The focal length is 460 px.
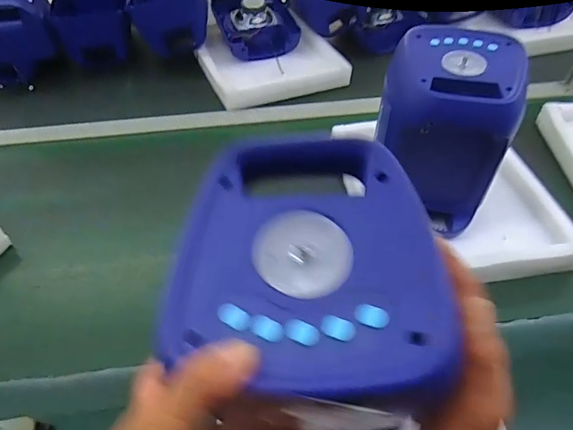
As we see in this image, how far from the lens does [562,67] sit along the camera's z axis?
1.041 metres

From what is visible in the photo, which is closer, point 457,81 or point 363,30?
point 457,81

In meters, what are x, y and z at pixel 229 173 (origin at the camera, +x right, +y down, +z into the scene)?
(-0.036, -0.026, 0.288)

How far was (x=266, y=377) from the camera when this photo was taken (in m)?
0.217

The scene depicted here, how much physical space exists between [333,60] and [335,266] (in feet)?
2.966

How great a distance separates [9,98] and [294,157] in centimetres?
108.0

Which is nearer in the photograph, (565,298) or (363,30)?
(565,298)

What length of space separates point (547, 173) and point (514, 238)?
24.1cm

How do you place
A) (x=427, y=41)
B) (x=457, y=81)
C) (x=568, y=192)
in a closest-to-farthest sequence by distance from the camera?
(x=457, y=81), (x=427, y=41), (x=568, y=192)

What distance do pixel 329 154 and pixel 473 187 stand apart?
1.321 feet

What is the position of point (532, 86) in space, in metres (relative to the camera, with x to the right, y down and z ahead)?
(0.572, -0.298, 1.084)

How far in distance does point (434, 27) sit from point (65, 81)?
0.886m

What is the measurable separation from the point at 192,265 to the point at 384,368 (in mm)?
117

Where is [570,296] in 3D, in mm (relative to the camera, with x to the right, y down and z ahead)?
(429, 123, 703)

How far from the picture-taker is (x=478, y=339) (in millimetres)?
246

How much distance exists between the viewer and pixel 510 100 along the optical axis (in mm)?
533

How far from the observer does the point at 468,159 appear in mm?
597

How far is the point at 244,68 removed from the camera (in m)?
1.057

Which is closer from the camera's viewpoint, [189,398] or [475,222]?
[189,398]

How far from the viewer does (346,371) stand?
0.723ft

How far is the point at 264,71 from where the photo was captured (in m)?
1.053

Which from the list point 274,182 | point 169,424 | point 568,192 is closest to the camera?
point 169,424

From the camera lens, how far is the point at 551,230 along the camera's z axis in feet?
2.278
